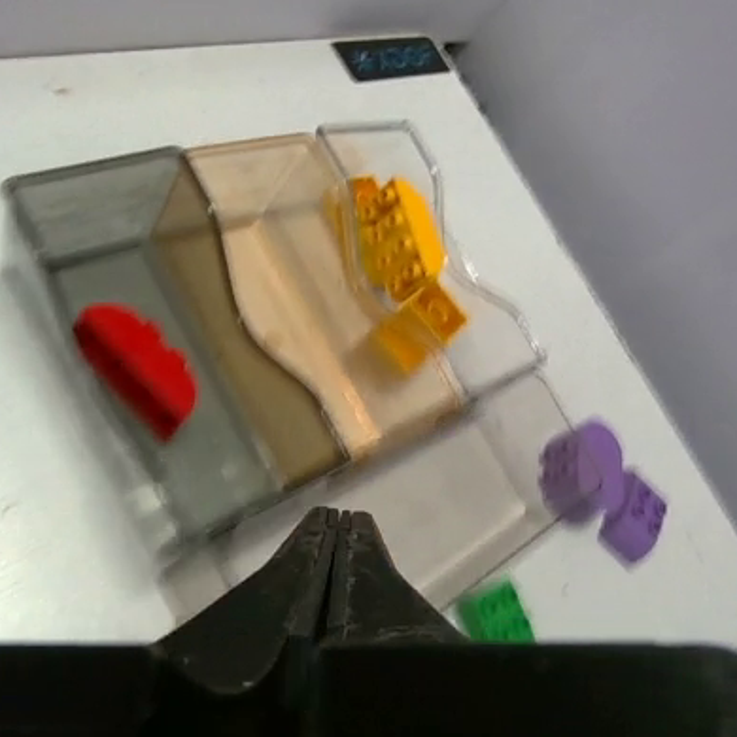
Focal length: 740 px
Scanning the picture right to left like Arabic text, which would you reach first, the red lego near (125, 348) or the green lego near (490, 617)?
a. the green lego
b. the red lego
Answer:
a.
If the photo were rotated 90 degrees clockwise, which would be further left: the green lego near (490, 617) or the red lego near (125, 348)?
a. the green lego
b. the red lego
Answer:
a.
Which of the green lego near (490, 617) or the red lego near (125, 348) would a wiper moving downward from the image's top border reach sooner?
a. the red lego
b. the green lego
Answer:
a.
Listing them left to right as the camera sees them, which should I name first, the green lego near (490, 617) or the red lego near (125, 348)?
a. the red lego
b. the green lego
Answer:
a.
